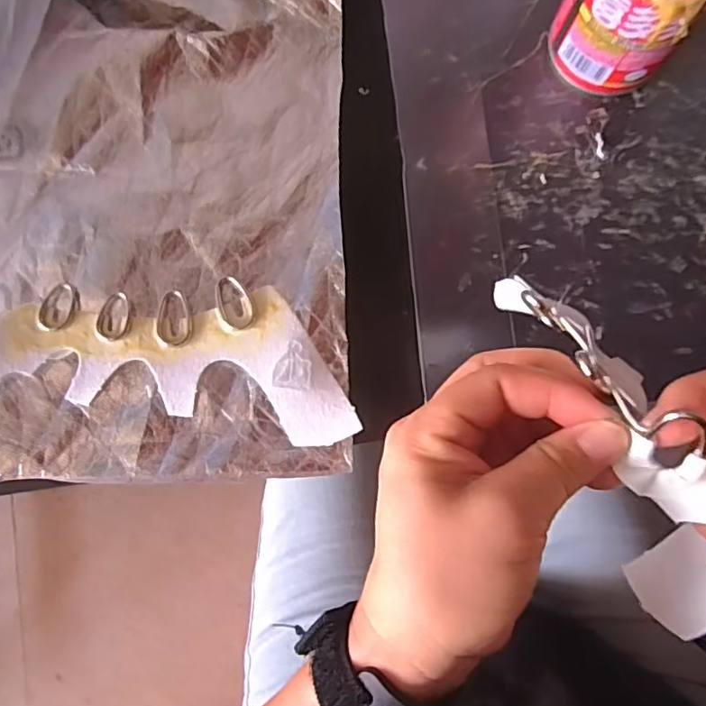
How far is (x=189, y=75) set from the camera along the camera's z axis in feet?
1.111

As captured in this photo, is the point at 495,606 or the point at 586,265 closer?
the point at 495,606

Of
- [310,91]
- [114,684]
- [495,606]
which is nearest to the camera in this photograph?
[495,606]

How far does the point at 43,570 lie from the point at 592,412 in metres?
1.074

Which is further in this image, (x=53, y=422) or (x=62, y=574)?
(x=62, y=574)

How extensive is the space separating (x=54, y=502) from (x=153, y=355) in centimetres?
86.9

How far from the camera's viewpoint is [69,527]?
39.10 inches

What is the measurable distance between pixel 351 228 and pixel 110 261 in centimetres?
13.9

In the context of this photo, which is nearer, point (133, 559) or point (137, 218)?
point (137, 218)

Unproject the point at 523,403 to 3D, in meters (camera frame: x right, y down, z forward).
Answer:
(0.059, 0.018, 0.204)

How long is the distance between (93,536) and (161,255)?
0.864m

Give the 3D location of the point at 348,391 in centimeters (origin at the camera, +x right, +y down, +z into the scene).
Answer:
(-0.3, 2.1, 30.5)

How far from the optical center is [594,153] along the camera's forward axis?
338mm

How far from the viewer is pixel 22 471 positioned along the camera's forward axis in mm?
293

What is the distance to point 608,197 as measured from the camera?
1.093ft

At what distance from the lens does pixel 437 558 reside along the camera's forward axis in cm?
17.7

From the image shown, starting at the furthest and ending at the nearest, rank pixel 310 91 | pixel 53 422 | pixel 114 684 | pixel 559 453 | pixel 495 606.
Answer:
1. pixel 114 684
2. pixel 310 91
3. pixel 53 422
4. pixel 559 453
5. pixel 495 606

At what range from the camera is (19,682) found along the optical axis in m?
0.941

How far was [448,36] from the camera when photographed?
0.343 meters

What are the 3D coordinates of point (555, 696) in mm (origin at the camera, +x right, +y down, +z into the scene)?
(70, 121, 201)

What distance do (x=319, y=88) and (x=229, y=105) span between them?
0.054 metres

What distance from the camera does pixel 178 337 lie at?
0.310m

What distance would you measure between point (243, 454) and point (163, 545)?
2.578ft
